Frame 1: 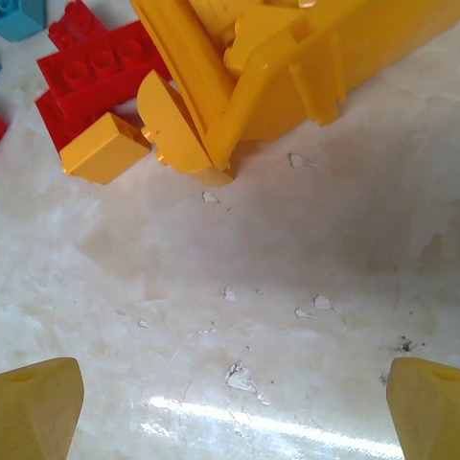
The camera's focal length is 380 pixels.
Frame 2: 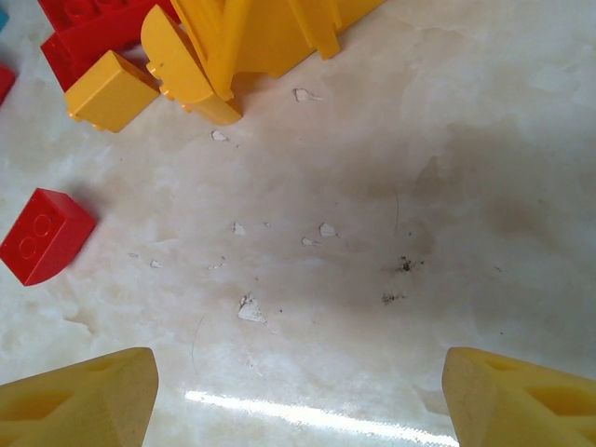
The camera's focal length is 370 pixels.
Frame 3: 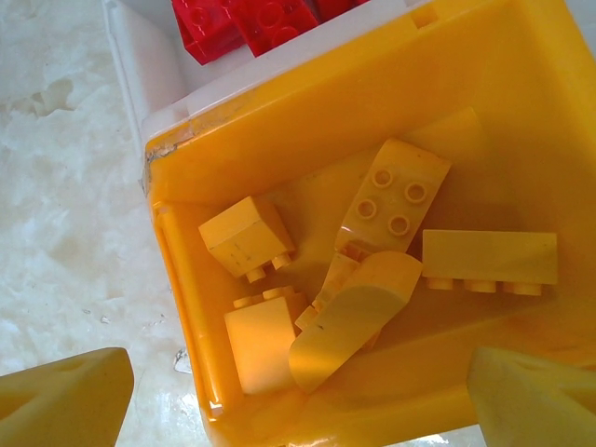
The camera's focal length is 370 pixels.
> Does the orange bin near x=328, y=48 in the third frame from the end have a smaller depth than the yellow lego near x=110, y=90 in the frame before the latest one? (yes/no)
Yes
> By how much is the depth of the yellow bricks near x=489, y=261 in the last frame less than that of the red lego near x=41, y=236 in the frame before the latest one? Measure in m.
0.067 metres
